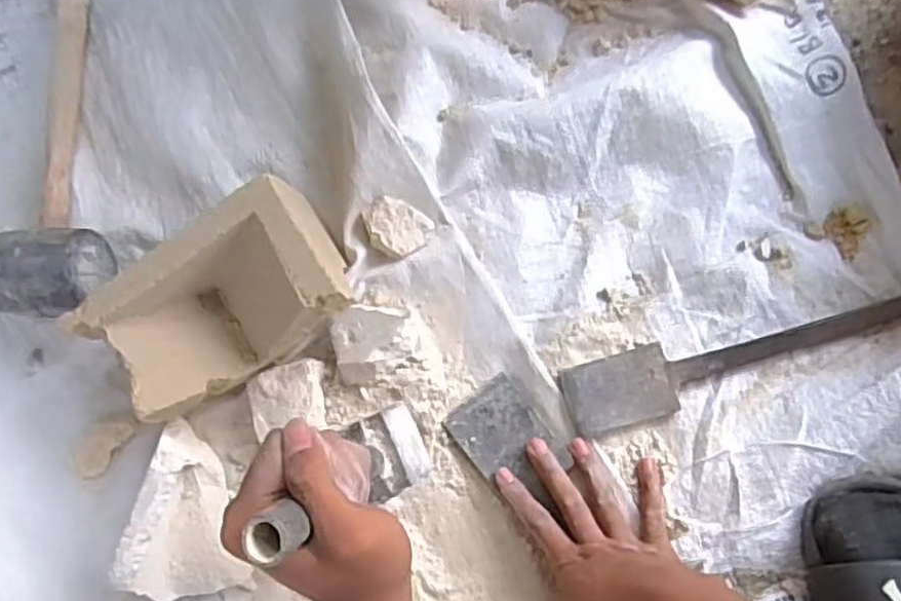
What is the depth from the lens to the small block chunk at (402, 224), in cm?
60.5
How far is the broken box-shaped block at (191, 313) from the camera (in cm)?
58.4
